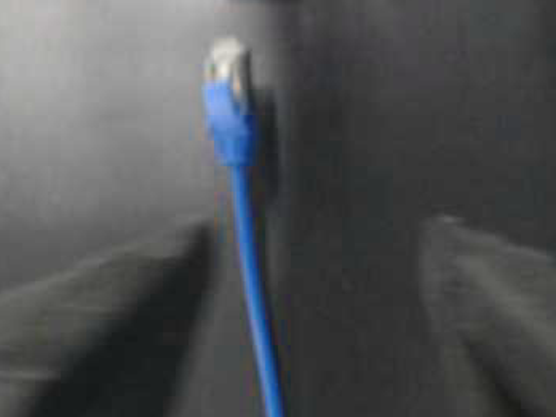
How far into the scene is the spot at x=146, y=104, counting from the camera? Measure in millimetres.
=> The depth is 316 mm.
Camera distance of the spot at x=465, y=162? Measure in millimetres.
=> It's about 300 mm away.
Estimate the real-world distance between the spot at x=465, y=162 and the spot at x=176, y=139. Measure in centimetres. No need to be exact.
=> The distance is about 9 cm.
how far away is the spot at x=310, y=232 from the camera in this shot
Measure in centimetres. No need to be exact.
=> Maybe 30 cm.
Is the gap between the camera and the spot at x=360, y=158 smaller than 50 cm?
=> Yep
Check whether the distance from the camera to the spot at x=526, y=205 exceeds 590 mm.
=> Nope
